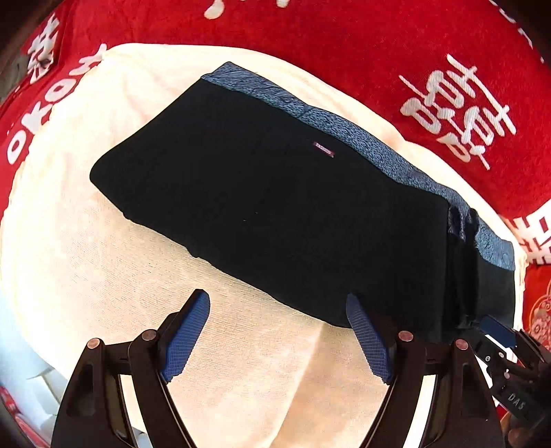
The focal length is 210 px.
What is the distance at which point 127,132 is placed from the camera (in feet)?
0.651

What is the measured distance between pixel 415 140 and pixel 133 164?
375 mm

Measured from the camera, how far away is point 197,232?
17.2 cm

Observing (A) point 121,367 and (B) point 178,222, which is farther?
(B) point 178,222

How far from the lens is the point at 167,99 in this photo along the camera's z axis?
214 mm

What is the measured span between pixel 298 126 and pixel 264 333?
22.0 centimetres

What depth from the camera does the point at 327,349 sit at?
0.198m

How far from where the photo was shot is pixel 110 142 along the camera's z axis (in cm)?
19.2

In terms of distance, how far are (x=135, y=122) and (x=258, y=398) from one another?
0.363m

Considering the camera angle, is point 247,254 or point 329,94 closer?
point 247,254

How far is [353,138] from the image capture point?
219 millimetres

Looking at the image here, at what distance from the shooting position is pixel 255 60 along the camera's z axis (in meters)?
0.237

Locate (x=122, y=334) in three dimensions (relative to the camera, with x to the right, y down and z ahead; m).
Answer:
(-0.169, 0.109, 0.166)

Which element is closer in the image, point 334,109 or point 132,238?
point 132,238

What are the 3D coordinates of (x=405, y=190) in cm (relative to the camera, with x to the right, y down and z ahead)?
(15.5, -5.3, 22.0)

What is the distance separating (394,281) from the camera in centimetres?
19.2

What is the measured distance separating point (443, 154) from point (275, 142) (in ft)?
0.891

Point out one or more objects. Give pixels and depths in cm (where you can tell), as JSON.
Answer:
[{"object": "blue patterned band", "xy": [348, 134]}, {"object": "black pants", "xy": [276, 207], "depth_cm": 18.9}, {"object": "red cloth", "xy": [310, 38]}, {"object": "cream towel", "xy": [103, 248], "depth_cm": 17.7}]
